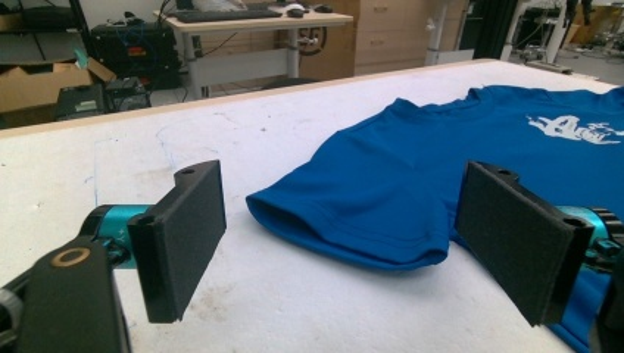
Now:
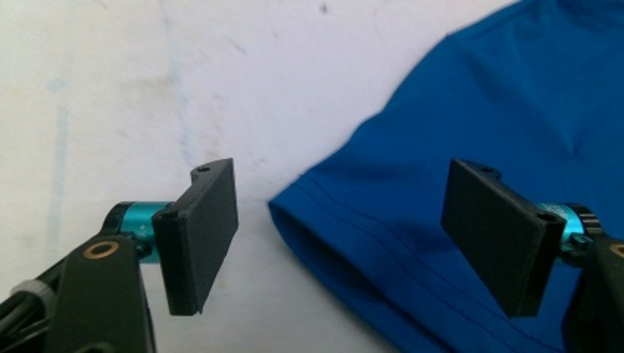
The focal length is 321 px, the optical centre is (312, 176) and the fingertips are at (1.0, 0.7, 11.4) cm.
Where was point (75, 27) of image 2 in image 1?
[99, 151]
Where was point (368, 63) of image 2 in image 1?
[295, 148]
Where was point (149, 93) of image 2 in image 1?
[156, 176]
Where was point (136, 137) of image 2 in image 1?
[150, 196]
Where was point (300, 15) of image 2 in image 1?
[249, 133]
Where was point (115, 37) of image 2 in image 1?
[128, 153]
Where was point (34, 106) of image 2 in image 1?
[73, 191]
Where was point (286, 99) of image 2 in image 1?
[247, 169]
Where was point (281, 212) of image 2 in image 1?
[259, 203]
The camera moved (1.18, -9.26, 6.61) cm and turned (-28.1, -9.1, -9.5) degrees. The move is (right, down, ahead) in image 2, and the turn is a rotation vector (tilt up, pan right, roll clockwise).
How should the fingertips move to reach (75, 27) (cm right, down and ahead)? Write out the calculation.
Same point in image 1: (99, 151)
Lens distortion: small
Corrected for the turn = (99, 151) rotated by (28.1, 9.1, 9.5) degrees = (154, -55)
Disparity in y = -55 - 27 = -82 px
Pixels from centre = -55 - 176 = -231 px
Depth = (focal length * move down - pixels from centre * move ahead) / disparity = (321 * (-9.26) - (-231) * 6.61) / (-82) = (-2972.46 - (-1526.91)) / (-82) = -1445.55 / (-82) = 17.6 cm
Right of the camera ≈ -13.1 cm
Down from the camera ≈ -8.3 cm
From the fingertips = (right, down, depth) - fingertips = (-13.1, -8.3, 17.6) - (1.0, 0.7, 11.4) = (-14.1, -9.0, 6.2) cm
Between the fingers? no
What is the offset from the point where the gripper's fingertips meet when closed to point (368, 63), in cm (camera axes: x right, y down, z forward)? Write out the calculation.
Same point in image 1: (295, 148)
Lens distortion: small
Corrected for the turn = (295, 148) rotated by (28.1, 9.1, 9.5) degrees = (370, -32)
Disparity in y = -32 - 63 = -95 px
Pixels from centre = -32 - 176 = -208 px
Depth = (focal length * move down - pixels from centre * move ahead) / disparity = (321 * (-9.26) - (-208) * 6.61) / (-95) = (-2972.46 - (-1374.88)) / (-95) = -1597.58 / (-95) = 16.8 cm
Right of the camera = (x - centre x) * depth / focal length = (368 - 312) * 16.8 / 321 = 2.9 cm
Down from the camera = (y - centre y) * depth / focal length = (63 - 176) * 16.8 / 321 = -5.9 cm
From the fingertips = (right, down, depth) - fingertips = (2.9, -5.9, 16.8) - (1.0, 0.7, 11.4) = (1.9, -6.6, 5.4) cm
Between the fingers? no
